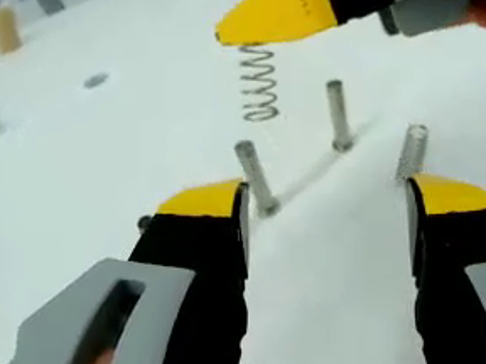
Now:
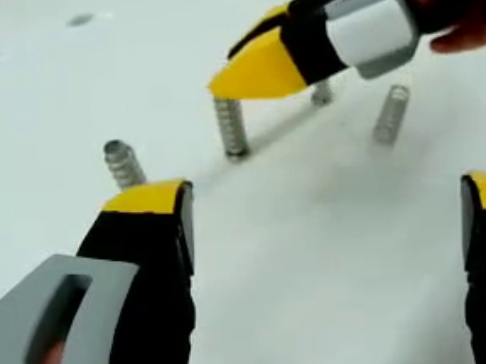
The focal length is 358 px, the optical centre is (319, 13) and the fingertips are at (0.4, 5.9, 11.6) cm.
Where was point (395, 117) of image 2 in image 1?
[416, 156]
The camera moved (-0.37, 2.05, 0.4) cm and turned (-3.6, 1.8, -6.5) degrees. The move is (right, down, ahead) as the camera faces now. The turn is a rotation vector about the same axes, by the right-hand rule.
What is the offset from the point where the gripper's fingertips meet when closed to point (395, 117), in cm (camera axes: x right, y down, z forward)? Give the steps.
Same point in image 1: (416, 156)
Lens distortion: too large to triangulate
Depth ≈ 23.0 cm
Right of the camera ≈ 5.1 cm
Down from the camera ≈ 7.0 cm
Offset = (right, down, depth) - fingertips = (5.1, 7.0, 23.0) - (0.4, 5.9, 11.6) = (4.7, 1.1, 11.4) cm
Would closing now pinch that exact spot? no
